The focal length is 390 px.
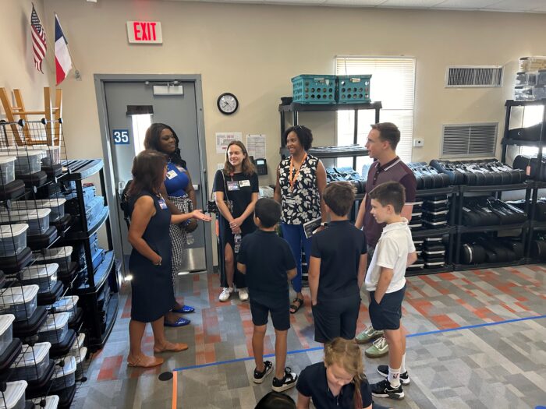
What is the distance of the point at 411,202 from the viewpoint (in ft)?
8.23

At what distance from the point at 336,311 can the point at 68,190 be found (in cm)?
194

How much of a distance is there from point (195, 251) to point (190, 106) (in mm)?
1596

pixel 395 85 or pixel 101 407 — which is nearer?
pixel 101 407

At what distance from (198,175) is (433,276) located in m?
2.75

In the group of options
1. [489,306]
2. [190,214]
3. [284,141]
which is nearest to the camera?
[190,214]

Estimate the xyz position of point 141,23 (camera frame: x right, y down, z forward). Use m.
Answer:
(-1.27, -1.74, 3.71)

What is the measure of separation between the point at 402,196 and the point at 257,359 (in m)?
1.32

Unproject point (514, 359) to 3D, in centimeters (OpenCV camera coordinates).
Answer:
(163, 105, 261)

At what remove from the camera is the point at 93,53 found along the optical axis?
12.1ft

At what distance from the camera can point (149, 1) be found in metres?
3.70

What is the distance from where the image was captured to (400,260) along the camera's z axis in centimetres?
209

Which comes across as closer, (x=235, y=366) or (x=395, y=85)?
(x=235, y=366)

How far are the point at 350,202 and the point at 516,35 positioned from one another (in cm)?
406

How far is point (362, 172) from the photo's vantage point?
4520 mm

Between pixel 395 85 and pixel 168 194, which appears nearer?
pixel 168 194

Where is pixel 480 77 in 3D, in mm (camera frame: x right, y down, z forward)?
(2488, -1522, 4613)

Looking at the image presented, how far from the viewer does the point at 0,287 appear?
1.54m

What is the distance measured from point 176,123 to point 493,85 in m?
3.77

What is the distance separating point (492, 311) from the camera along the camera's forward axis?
3287 mm

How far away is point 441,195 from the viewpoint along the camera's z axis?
4.12m

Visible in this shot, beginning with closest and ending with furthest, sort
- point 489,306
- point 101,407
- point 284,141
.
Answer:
point 101,407, point 489,306, point 284,141

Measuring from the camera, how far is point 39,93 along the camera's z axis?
328 cm
